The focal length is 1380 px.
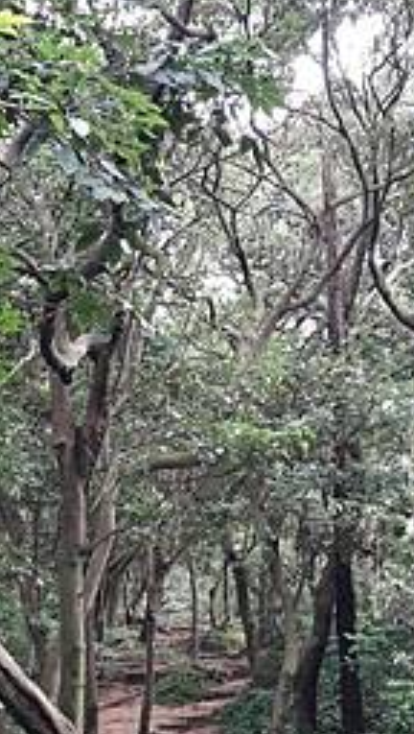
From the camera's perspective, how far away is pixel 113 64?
623cm

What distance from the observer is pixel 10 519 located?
14306 millimetres

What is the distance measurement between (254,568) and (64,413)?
13.9 metres

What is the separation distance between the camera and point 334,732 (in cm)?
1657

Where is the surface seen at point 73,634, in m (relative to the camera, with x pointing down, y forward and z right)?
(1.95, 9.90, -0.98)

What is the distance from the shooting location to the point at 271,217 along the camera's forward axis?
18.0m

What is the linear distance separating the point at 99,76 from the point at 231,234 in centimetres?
1025

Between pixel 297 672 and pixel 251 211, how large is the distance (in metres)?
5.93

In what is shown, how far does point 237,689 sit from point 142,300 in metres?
12.9

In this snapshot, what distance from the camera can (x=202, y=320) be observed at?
14541mm

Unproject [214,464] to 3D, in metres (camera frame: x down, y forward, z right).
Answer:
(0.90, 12.64, 0.07)

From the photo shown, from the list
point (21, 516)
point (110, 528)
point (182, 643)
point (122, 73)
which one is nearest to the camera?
point (122, 73)

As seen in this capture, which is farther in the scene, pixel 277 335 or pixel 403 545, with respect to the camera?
pixel 277 335

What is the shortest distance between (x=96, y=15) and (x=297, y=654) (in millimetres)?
11969

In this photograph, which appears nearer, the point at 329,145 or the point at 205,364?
the point at 205,364

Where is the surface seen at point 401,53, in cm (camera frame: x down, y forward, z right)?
(-312, 1422, 195)

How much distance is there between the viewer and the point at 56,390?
10.0 metres

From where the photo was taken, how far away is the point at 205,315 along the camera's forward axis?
49.0 ft

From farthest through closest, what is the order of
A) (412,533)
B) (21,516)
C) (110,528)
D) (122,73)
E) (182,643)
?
(182,643), (21,516), (412,533), (110,528), (122,73)

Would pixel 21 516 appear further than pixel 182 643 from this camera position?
No

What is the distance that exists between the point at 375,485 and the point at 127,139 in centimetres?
1004

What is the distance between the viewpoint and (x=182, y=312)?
14889 millimetres

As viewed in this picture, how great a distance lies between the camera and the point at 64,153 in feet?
13.4
